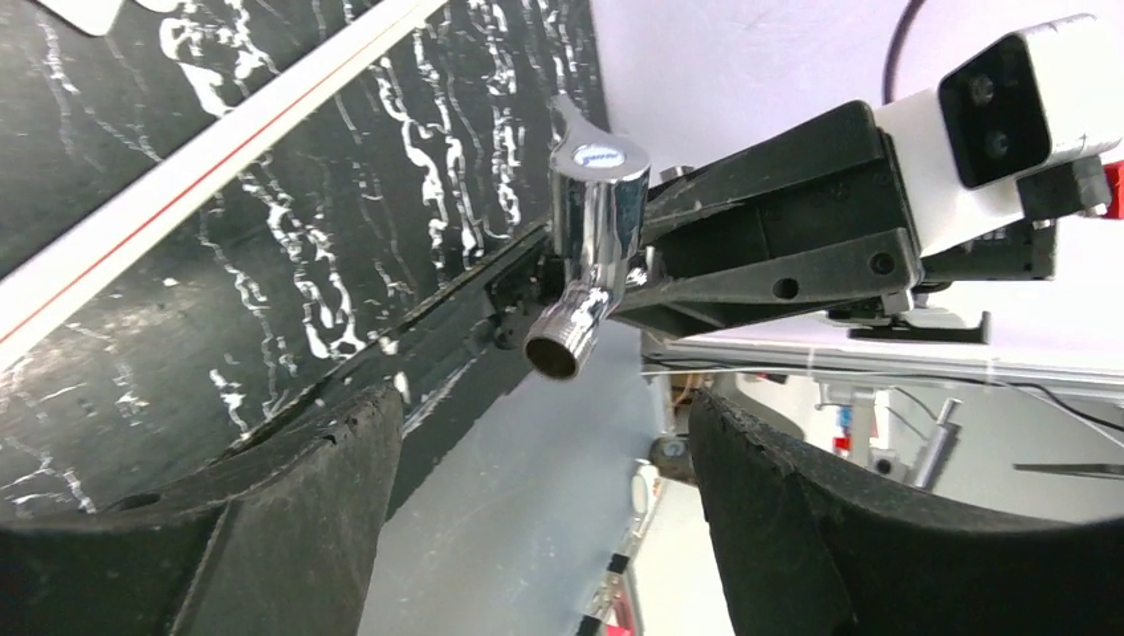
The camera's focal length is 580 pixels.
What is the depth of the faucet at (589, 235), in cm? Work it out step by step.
Actual size: about 7.4 cm
Endpoints: (574, 375), (602, 130)
Size in the image = sqrt((602 - 574)^2 + (375 - 130)^2) = 247 px
Depth = focal length * actual size / size in the image = 580 * 7.4 / 247 = 17.4 cm
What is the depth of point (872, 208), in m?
0.207
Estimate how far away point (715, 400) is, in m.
0.124
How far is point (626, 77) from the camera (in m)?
0.746
